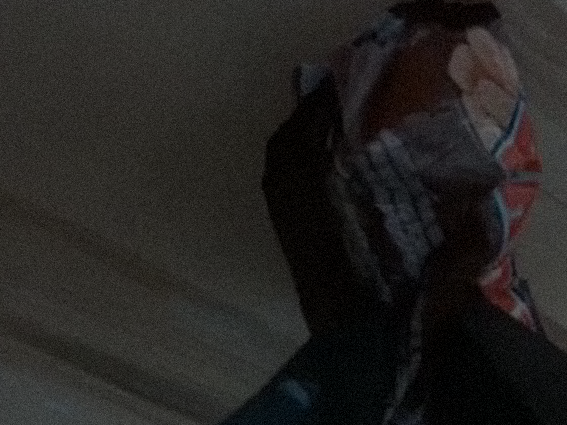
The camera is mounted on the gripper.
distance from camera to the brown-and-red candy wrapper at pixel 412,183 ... 0.087 m
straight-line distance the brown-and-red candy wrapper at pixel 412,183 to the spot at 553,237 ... 0.051 m
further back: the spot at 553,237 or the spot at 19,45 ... the spot at 553,237
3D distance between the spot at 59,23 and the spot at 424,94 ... 0.051 m
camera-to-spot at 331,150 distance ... 0.089 m
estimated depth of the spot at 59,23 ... 0.094 m
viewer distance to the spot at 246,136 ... 0.105 m
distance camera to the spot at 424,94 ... 0.086 m
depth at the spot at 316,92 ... 0.091 m
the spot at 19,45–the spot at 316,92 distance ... 0.041 m
